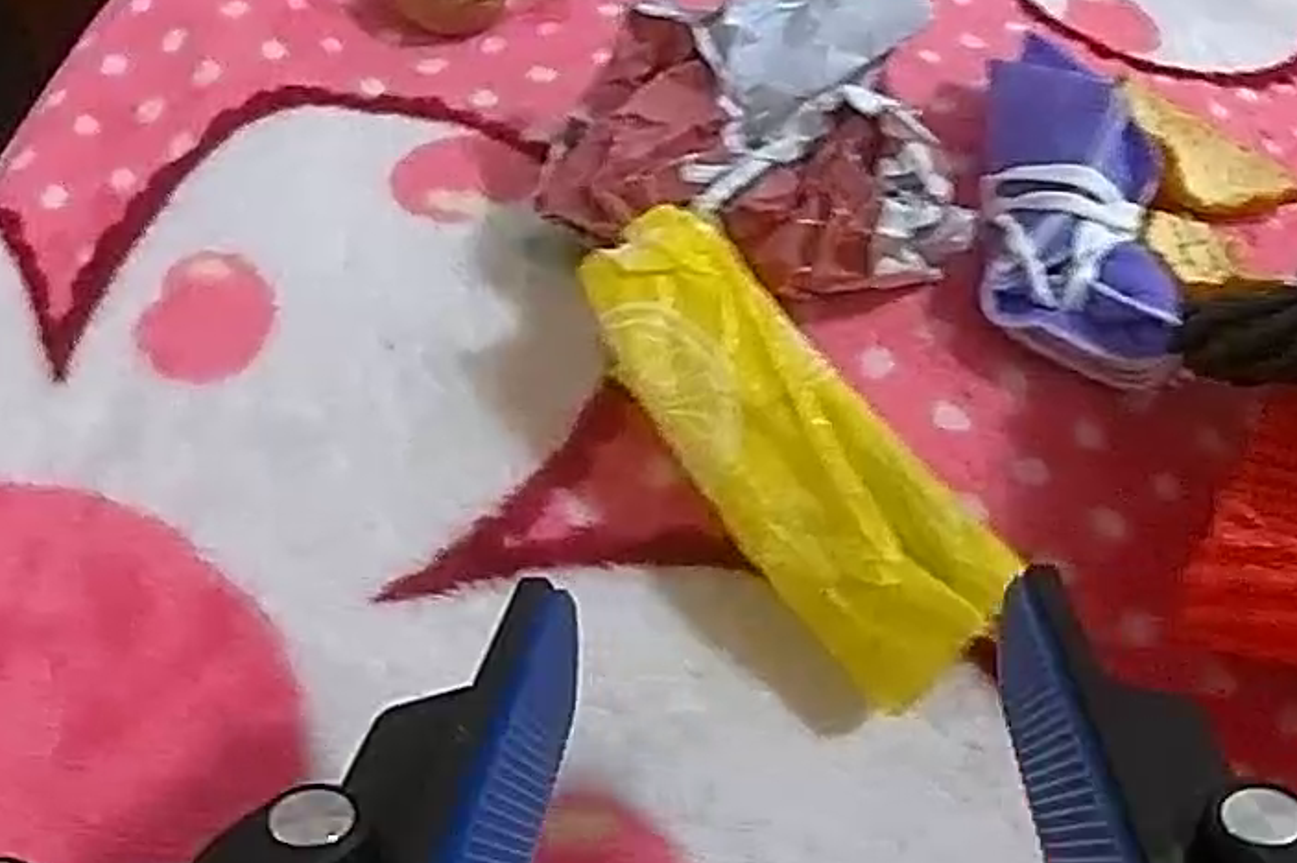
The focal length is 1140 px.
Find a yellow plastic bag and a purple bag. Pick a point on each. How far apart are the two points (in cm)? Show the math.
Yellow plastic bag: at (785, 461), depth ≈ 17.9 cm
Purple bag: at (1070, 222), depth ≈ 23.3 cm
Difference in the image plane ≈ 7.3 cm
Depth difference = 23.3 - 17.9 = 5.4 cm
Total distance = sqrt(difference in the image plane^2 + depth difference^2) = sqrt(7.3^2 + 5.4^2) = 9.1 cm
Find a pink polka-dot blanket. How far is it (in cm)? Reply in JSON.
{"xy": [231, 498], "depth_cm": 18.3}
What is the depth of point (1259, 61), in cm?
32.6
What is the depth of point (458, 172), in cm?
24.6
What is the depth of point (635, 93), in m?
0.223
